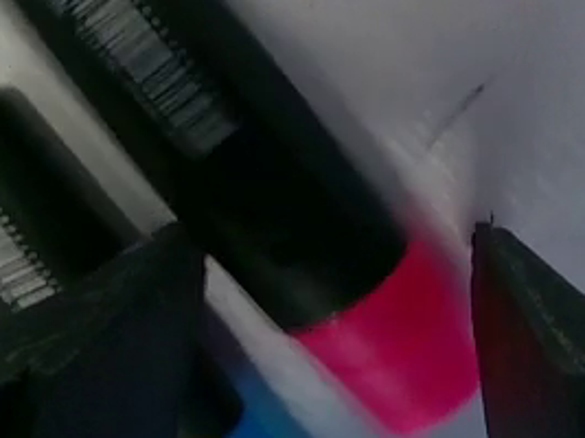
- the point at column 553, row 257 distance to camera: 15.4cm
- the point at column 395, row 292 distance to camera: 13.8cm
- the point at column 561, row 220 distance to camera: 15.0cm
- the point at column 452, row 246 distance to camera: 15.4cm
